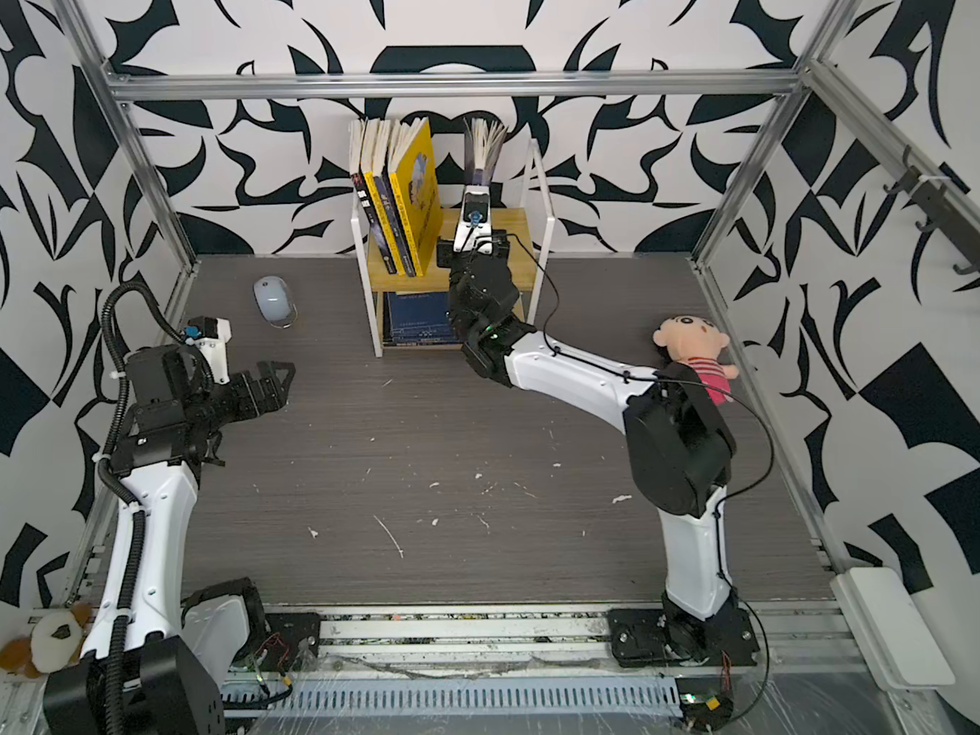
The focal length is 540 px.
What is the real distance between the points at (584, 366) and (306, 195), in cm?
76.8
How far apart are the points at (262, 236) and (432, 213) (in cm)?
49.7
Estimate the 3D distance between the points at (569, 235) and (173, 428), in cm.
95.2
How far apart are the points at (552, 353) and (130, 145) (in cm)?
87.9
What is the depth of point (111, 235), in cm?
100.2
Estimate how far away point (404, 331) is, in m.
1.003
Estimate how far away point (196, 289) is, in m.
1.226
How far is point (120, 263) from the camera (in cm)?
103.2
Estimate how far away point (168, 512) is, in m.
0.499
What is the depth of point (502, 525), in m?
0.862
